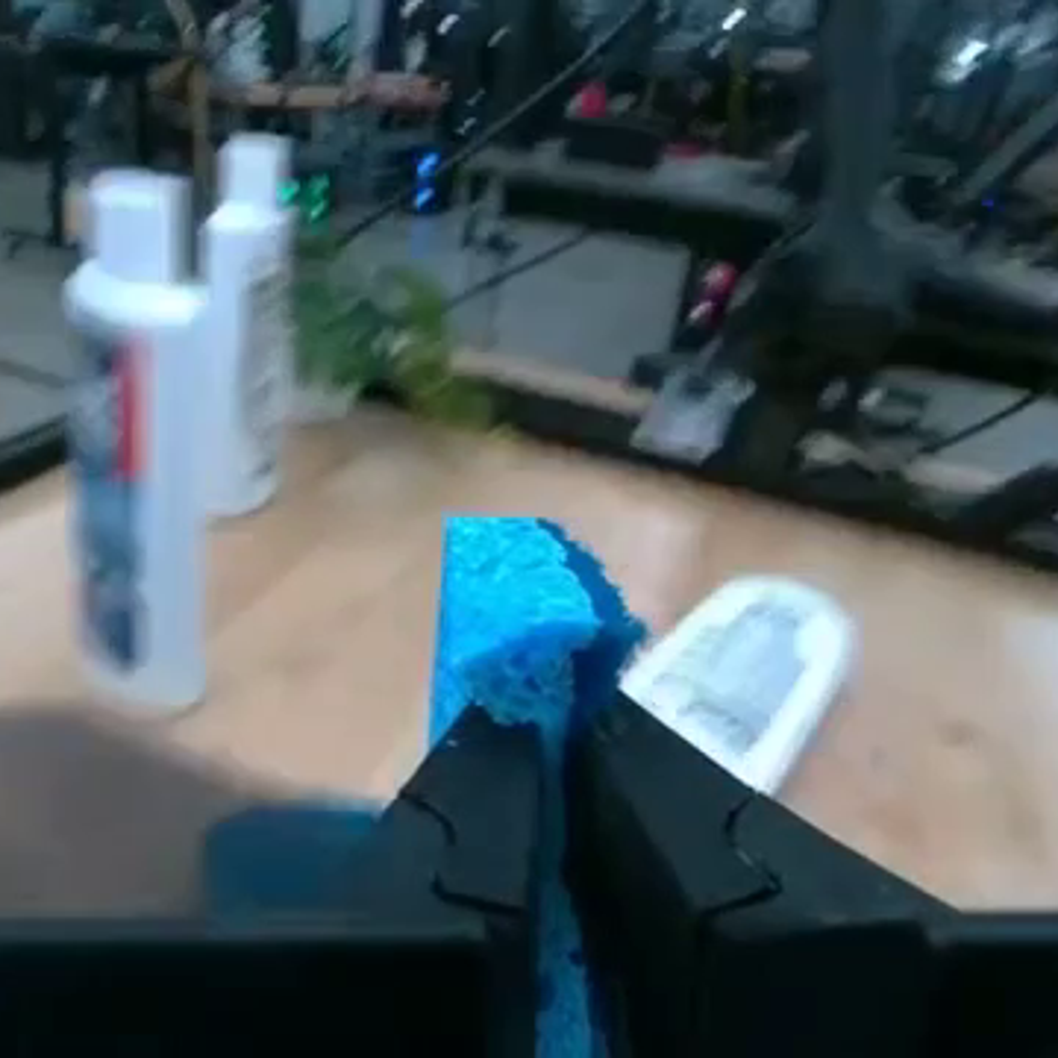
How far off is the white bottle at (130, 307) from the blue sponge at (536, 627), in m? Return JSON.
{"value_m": 0.235}
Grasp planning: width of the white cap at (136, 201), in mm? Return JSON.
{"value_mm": 27}
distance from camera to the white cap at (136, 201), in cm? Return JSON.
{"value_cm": 28.4}
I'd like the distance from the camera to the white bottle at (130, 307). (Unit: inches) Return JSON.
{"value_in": 11.3}
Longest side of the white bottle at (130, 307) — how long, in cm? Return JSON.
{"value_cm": 18.3}
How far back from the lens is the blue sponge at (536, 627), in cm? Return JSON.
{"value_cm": 9.3}
